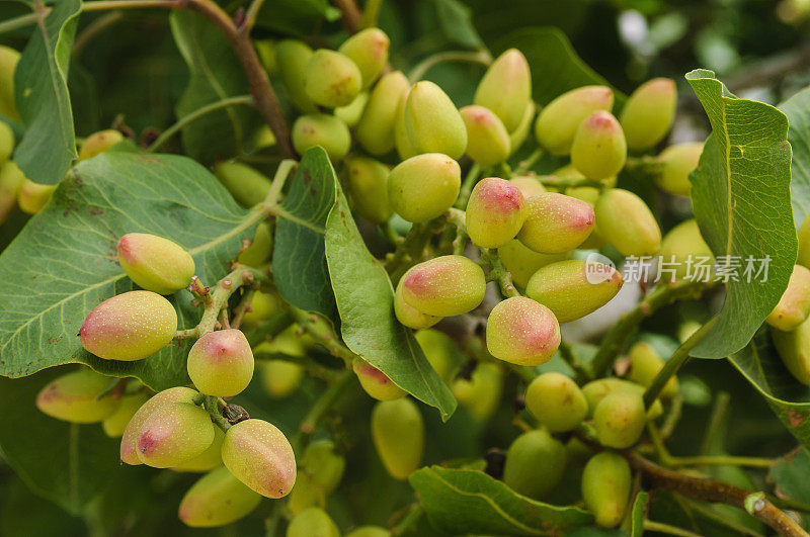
- how far the green pistachio nut at [574, 287] from the pistachio tree branch at [638, 317]
- Roughly 55 mm.
- Could you check if the pistachio tree branch at [638, 317] is closer to the camera than 150 mm? (yes/no)
- No
- Tell me the distance between the camera and the green pistachio nut at [574, 287].
- Roughly 231 mm.
- How far is the point at [433, 141] to the green leaf at [743, 207]?
- Estimated: 68 mm.
- Can you measure the point at [55, 64] to the point at [6, 359]?
- They're about 73 mm apart.
